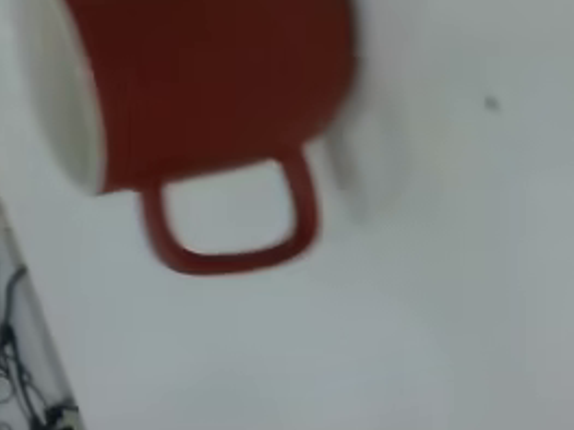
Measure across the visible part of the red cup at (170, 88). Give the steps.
Actual size ≈ 10.6 cm
Opposite edges: (39, 117), (352, 48)
Size in the image = √((352 − 39)² + (117 − 48)²) = 321 px
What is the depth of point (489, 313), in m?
0.390
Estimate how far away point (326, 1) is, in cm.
39.8
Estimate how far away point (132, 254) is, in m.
0.706
